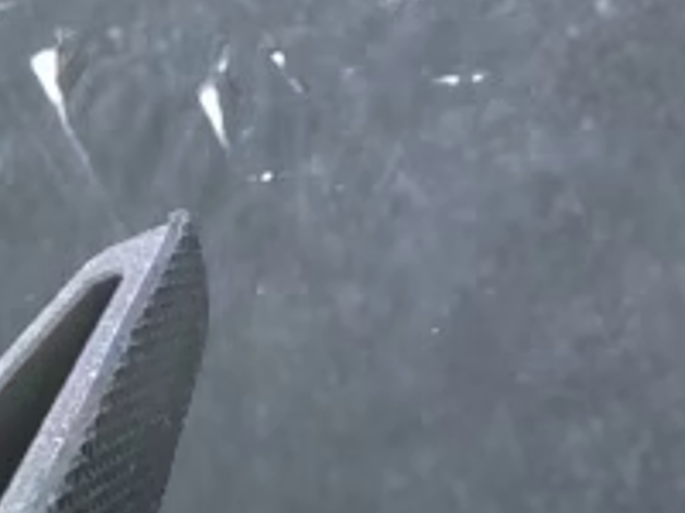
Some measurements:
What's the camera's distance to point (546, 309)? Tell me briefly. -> Roughly 22.2 cm.
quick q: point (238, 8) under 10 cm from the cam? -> no
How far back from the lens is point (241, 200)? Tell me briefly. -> About 25.5 cm.
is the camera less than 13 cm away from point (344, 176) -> no
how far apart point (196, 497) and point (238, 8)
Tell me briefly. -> ~11.8 cm
